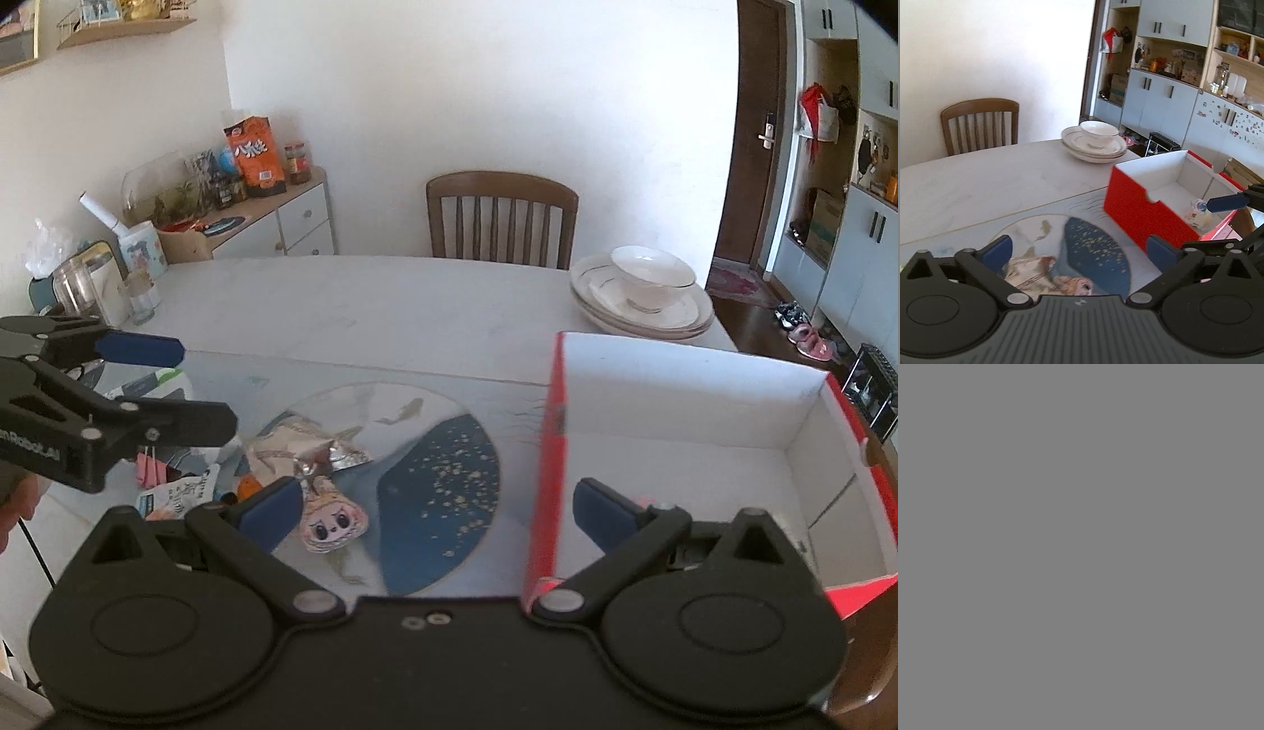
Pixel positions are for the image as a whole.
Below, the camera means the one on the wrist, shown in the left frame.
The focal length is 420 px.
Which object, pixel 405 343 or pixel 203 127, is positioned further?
pixel 203 127

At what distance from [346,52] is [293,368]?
1.10 metres

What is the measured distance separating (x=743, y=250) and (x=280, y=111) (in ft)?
9.97

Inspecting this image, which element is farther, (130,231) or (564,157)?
(564,157)

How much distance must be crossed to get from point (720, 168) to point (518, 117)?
0.63m

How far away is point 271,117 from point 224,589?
152.3 centimetres

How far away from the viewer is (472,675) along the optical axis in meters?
0.04

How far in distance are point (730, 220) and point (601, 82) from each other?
214.7 cm

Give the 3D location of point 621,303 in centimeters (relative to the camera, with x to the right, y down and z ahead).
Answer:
(23.2, -10.5, 49.8)

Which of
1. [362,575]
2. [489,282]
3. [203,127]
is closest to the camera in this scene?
[362,575]

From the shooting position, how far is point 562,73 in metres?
0.89

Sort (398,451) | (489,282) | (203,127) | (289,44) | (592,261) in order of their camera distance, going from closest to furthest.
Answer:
(398,451) → (592,261) → (489,282) → (289,44) → (203,127)

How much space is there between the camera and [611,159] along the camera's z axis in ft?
3.35

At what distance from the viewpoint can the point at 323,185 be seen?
1.24 m

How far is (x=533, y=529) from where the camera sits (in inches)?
11.95

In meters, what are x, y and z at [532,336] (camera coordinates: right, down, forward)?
(0.112, -0.059, 0.502)

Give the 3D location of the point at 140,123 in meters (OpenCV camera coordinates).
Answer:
(-0.843, -0.734, 0.766)

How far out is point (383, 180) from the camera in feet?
4.00

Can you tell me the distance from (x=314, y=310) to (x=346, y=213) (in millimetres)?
892

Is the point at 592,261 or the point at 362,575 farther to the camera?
the point at 592,261

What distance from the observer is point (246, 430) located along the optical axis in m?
0.40

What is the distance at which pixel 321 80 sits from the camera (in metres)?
1.02

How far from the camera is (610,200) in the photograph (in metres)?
1.10
